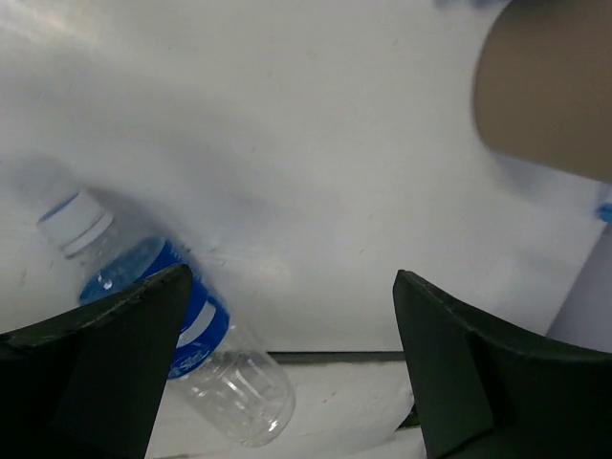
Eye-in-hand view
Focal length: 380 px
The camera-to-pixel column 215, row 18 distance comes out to 221 mm.
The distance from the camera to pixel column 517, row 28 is 322 mm.
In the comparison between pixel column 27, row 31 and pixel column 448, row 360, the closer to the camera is pixel column 448, row 360.
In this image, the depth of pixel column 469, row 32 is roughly 331 mm.
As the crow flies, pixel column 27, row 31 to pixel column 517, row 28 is 358 mm.
